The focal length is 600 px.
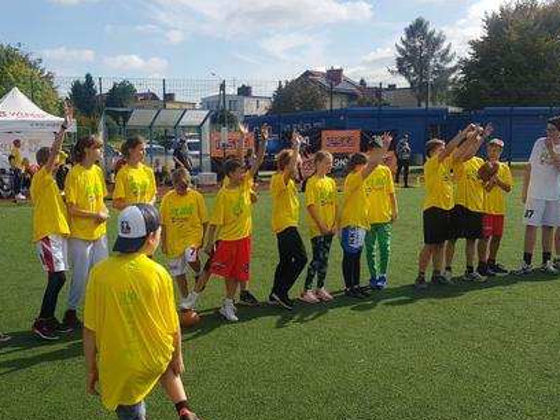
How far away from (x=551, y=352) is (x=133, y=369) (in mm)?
4364

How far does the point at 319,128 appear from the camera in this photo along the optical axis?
3064 cm

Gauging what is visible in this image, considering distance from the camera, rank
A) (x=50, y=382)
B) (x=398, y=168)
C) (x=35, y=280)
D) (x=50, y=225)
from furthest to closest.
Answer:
(x=398, y=168)
(x=35, y=280)
(x=50, y=225)
(x=50, y=382)

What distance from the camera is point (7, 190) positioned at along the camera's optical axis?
66.5ft

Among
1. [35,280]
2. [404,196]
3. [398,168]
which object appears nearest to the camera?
[35,280]

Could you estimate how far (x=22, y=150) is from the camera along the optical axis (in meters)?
22.0

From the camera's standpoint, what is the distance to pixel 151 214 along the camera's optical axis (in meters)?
3.03

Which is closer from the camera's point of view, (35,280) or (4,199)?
(35,280)

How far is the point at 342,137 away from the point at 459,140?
20.1 metres

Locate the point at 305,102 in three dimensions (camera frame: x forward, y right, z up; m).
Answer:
(55.80, 2.21, 9.79)

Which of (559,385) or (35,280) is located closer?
(559,385)

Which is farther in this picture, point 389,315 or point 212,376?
point 389,315

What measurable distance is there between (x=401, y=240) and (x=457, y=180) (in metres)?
3.27

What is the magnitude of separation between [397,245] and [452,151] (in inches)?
134

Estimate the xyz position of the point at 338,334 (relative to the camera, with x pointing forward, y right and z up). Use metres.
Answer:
(6.28, 0.59, -1.28)

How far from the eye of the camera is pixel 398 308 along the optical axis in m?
7.27

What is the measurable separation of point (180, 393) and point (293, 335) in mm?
3054

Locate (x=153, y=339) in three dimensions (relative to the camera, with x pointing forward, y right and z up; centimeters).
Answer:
(304, -66, -67)

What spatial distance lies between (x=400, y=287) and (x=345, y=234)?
3.94 ft

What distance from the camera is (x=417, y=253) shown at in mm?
10526

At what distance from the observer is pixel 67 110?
5.86 meters

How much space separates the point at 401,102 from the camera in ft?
254

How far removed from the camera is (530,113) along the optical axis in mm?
33845
